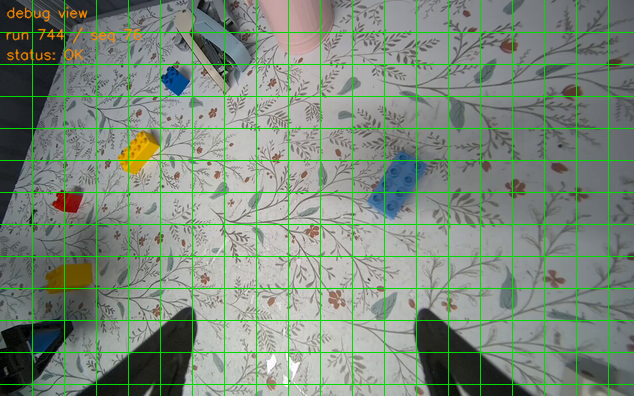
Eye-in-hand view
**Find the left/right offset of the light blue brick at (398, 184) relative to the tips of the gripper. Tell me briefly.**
Close to 9.5 centimetres right.

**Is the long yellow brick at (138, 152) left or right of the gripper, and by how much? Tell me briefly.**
28.0 centimetres left, more or less.

